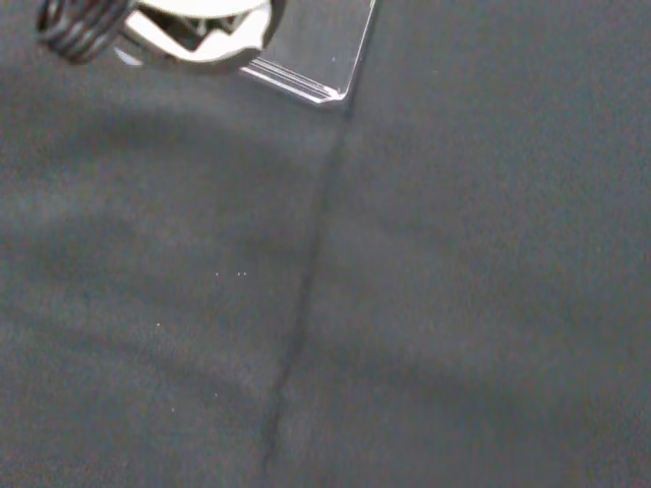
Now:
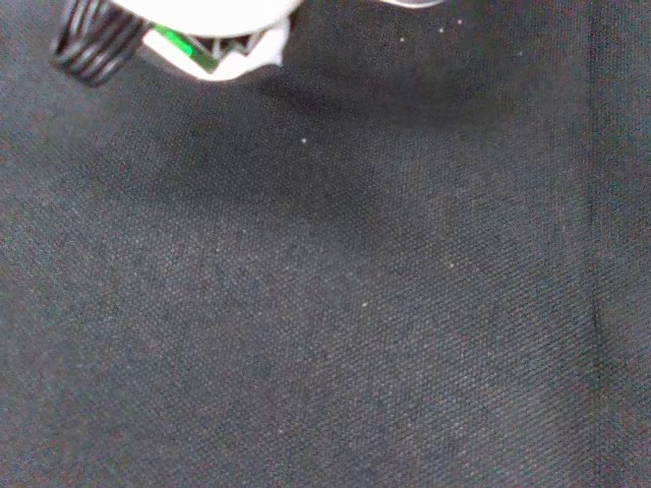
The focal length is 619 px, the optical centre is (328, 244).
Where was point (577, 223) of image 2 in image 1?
[276, 375]
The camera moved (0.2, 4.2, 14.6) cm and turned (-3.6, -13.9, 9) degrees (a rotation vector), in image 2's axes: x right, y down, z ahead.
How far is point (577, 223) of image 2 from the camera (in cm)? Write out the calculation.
In image 1: (276, 375)
Lens distortion: small
Without the rotation = (276, 375) rotated by (3.6, 13.9, -9) degrees = (445, 331)
Parallax in x = 445 − 577 = -132 px
Pixels from centre = 445 − 328 = 117 px
Depth = (focal length × move right − pixels from centre × move ahead) / parallax = (619 × 0.2 − 117 × 14.6) / (-132) = (123.8 − 1708.2) / (-132) = -1584.4 / (-132) = 12.0 cm
